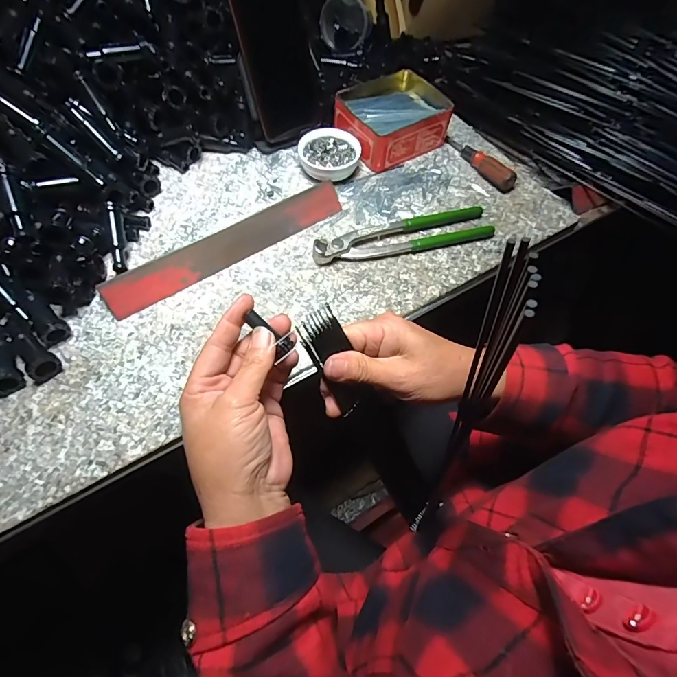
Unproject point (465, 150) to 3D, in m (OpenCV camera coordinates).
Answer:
(0.161, -0.239, 0.505)

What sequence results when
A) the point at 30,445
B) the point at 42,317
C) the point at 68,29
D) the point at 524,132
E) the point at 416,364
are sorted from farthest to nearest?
the point at 524,132
the point at 68,29
the point at 42,317
the point at 30,445
the point at 416,364

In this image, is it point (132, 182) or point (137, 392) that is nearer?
point (137, 392)

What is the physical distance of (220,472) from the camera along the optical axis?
0.721 feet

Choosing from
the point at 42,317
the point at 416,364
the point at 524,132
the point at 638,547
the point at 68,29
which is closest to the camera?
the point at 638,547

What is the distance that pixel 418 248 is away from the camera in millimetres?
426

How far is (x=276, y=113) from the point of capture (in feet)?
1.567

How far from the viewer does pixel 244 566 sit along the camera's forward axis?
21.4cm

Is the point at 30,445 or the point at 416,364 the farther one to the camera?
the point at 30,445

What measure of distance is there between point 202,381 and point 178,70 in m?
0.380

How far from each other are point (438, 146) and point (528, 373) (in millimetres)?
352

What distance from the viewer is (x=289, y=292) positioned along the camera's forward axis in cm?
39.6

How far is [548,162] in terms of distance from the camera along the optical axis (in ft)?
1.709

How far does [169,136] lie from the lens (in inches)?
17.86

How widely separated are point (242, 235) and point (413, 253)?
0.181m

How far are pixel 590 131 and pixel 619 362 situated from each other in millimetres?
342

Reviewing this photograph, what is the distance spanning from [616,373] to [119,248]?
18.13 inches

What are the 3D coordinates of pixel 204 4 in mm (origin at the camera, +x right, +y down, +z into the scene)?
(-151, -377, 449)

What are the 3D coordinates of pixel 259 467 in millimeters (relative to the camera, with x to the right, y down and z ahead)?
(-46, 76, 232)

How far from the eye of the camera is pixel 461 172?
1.635 ft

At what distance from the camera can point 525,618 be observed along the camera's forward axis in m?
0.199

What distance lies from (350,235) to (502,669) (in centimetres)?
35.7

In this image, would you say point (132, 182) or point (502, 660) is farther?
point (132, 182)
